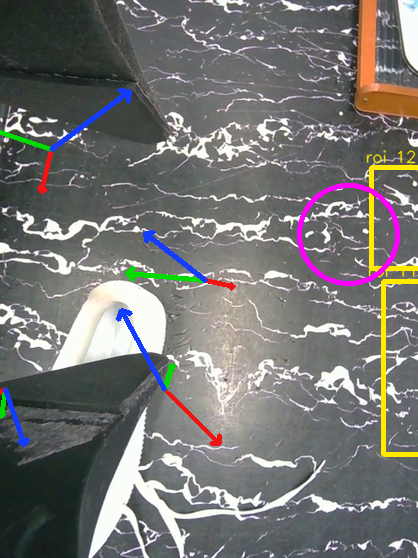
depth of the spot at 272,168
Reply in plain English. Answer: In camera coordinates, the spot at 272,168 has a depth of 45.3cm.
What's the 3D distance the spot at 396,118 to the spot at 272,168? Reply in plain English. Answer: The segment joining the spot at 396,118 and the spot at 272,168 has a length of 17.5cm.
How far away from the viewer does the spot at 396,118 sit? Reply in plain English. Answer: The estimated depth of the spot at 396,118 from the camera is 47.0cm.
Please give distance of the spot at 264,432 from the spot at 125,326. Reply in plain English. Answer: The segment joining the spot at 264,432 and the spot at 125,326 has a length of 18.4cm.
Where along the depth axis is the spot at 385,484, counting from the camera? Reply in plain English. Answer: Measured from the camera, the spot at 385,484 is 39.9cm away.
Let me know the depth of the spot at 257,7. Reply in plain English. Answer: Along the camera's viewing axis, the spot at 257,7 is 48.9cm out.
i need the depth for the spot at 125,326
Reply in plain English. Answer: The range from the camera to the spot at 125,326 is 40.4cm.
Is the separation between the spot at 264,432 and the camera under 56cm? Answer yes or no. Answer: yes
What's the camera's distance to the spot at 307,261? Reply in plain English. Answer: Measured from the camera, the spot at 307,261 is 43.5cm away.
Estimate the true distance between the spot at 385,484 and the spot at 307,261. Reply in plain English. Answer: The vector from the spot at 385,484 to the spot at 307,261 has a length of 24.6cm.
